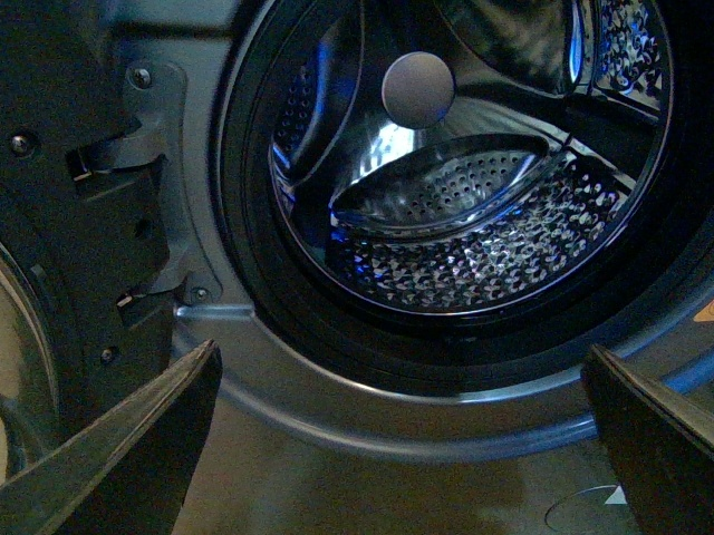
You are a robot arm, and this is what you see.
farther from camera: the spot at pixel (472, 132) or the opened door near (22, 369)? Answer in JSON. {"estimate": "spot at pixel (472, 132)"}
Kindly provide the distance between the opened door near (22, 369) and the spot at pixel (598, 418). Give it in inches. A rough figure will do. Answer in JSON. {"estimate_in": 8}
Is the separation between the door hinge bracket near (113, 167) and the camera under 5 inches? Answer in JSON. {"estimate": false}
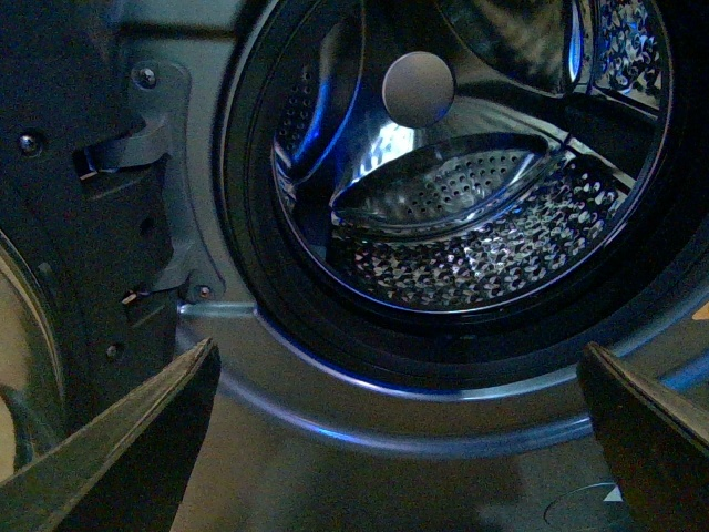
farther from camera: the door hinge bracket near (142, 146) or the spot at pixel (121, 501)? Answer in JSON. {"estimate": "door hinge bracket near (142, 146)"}
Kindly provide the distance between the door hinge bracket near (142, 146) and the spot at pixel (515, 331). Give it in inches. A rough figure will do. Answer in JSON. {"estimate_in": 14}
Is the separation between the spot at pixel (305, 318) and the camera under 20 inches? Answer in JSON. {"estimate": true}
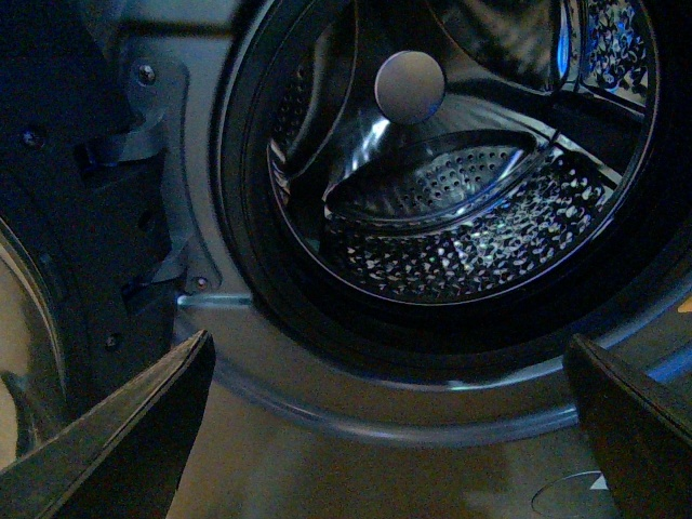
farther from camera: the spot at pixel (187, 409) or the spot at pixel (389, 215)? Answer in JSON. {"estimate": "spot at pixel (389, 215)"}
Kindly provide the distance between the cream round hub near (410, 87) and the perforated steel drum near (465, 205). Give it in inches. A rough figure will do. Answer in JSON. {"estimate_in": 9}
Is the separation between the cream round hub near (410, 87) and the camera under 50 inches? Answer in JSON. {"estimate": true}
